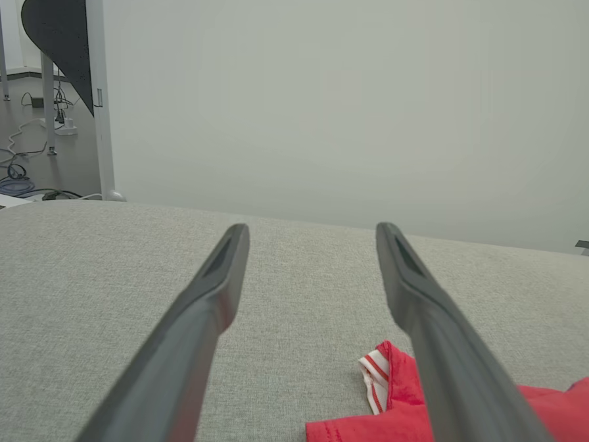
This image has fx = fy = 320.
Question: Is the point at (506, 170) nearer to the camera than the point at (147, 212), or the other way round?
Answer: The point at (147, 212) is in front.

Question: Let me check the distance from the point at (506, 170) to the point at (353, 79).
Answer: Around 406 mm, point to point.

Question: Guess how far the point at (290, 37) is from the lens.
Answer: The depth is 558 mm.

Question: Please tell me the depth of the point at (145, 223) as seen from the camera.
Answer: Roughly 403 mm from the viewpoint.

